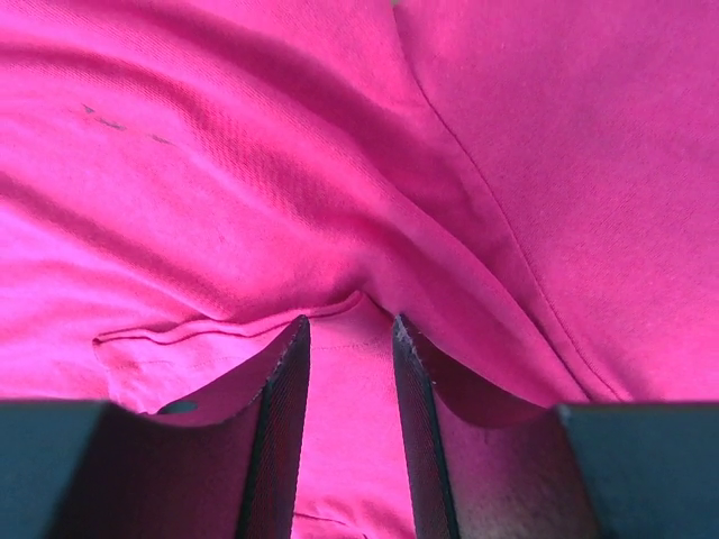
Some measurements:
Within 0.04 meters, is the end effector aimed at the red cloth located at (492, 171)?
no

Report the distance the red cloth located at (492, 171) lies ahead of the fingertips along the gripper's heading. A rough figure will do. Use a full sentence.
In the pointing direction, the distance still to close between the jaws and the red cloth located at (492, 171) is 2 centimeters.

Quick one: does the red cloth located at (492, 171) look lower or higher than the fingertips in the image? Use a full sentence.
In the image, the red cloth located at (492, 171) appears higher than the fingertips.

